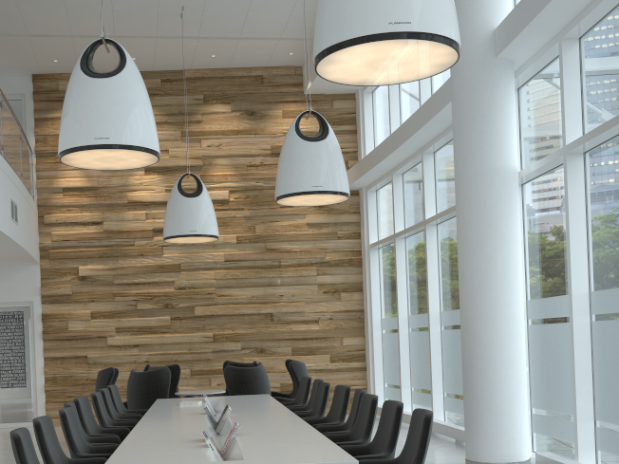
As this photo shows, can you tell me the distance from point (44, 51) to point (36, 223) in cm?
306

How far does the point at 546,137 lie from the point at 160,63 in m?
8.85

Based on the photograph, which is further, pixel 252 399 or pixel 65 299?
pixel 65 299

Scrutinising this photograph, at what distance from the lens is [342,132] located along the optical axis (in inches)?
652

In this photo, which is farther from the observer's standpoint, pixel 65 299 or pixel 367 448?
pixel 65 299

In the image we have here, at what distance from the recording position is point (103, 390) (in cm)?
963

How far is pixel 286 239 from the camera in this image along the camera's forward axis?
1620 centimetres

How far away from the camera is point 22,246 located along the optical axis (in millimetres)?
13121

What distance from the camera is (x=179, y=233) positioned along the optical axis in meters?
12.8

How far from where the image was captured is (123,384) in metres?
15.6

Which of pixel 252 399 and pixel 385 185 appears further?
pixel 385 185

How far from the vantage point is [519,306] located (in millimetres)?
8920

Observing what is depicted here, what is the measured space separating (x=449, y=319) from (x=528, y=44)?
478cm

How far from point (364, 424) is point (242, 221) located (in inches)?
381

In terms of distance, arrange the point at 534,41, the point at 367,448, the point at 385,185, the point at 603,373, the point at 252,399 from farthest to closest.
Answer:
the point at 385,185, the point at 252,399, the point at 534,41, the point at 603,373, the point at 367,448

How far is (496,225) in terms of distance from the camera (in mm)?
8921

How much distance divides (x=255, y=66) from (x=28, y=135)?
4.53 m

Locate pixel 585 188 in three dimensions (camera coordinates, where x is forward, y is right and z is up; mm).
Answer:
(8301, 2610, 396)

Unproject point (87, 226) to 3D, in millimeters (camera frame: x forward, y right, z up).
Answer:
(15905, -4208, 117)

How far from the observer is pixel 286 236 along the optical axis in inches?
638

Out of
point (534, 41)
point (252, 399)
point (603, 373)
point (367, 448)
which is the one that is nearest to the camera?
point (367, 448)

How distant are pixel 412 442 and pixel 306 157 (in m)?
4.92

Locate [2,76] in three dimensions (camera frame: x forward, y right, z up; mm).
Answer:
(16166, -5837, 2947)
